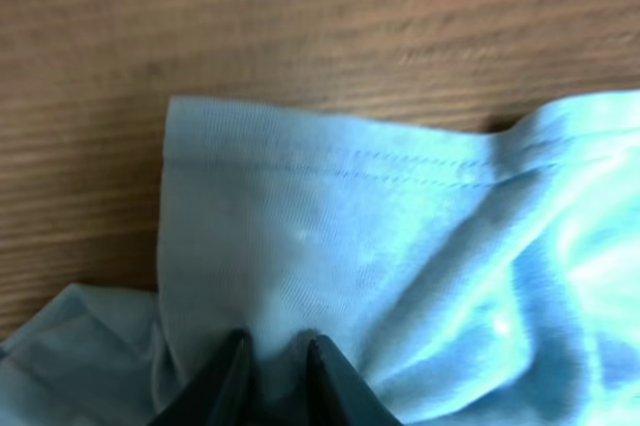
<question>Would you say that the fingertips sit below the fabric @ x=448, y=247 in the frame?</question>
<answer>yes</answer>
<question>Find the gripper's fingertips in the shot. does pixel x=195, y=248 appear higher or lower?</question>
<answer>higher</answer>
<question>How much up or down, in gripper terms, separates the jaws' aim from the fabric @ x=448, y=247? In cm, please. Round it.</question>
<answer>up by 2</answer>
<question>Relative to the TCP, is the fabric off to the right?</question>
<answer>yes</answer>
